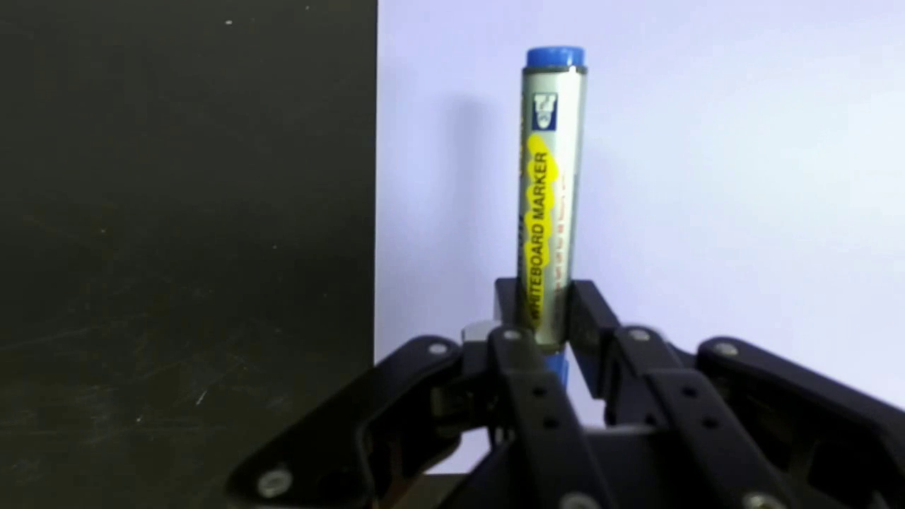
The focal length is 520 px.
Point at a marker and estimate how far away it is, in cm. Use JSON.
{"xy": [554, 73], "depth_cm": 13.7}
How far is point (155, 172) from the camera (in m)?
0.201
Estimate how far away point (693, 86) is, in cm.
21.4
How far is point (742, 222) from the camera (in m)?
0.237
